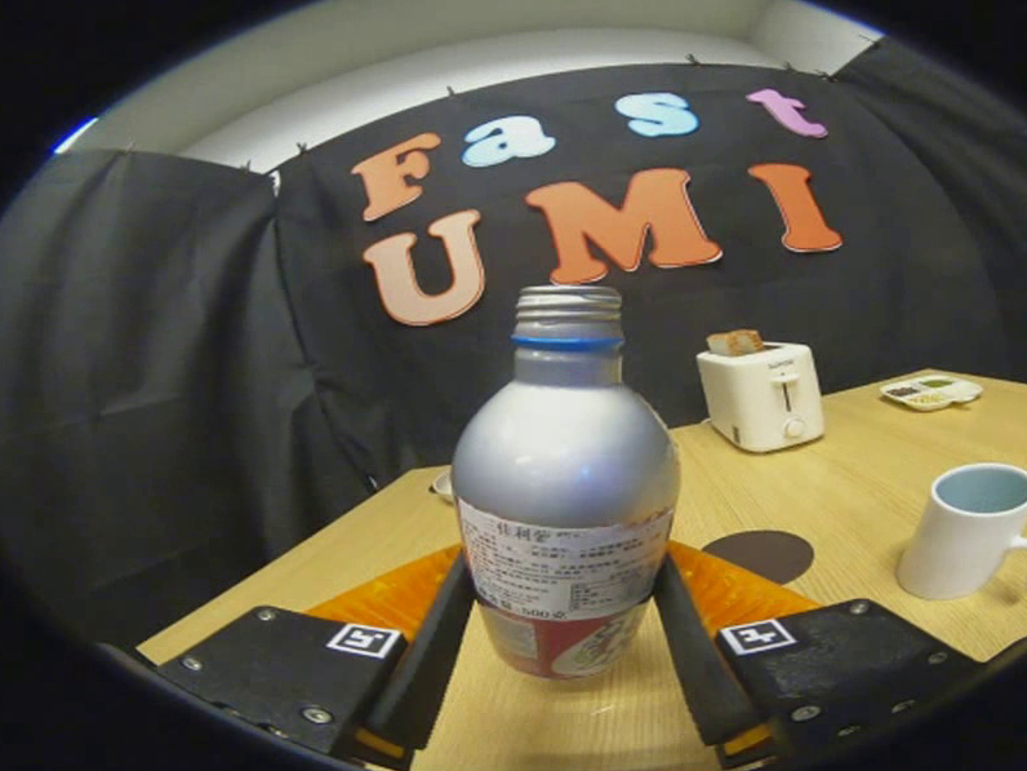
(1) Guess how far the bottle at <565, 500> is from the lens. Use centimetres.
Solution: Around 9.5 centimetres
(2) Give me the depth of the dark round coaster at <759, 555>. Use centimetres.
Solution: Around 31.4 centimetres
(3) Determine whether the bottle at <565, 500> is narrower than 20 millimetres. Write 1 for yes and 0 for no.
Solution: 0
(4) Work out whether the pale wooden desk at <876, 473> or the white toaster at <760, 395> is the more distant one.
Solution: The white toaster
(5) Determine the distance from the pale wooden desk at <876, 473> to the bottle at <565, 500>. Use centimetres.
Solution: Around 45.9 centimetres
